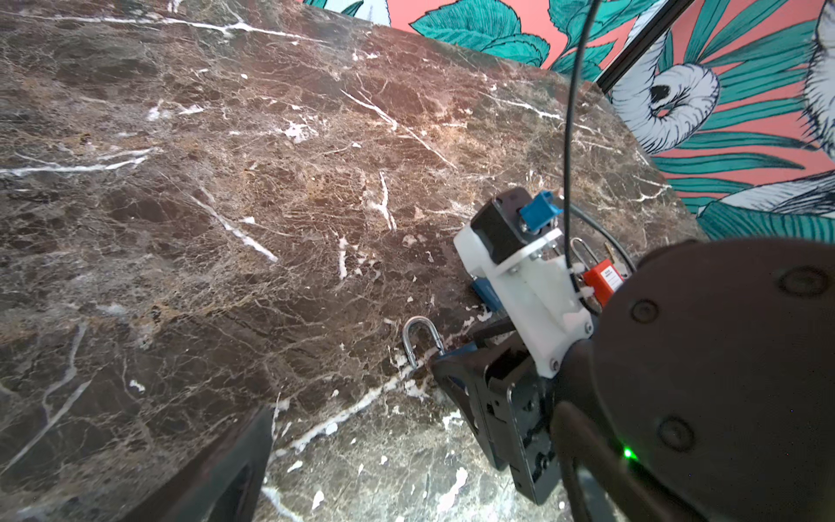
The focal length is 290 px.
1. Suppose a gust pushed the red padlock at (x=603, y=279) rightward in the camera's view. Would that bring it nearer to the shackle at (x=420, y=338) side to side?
no
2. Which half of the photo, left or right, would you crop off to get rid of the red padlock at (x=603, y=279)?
right
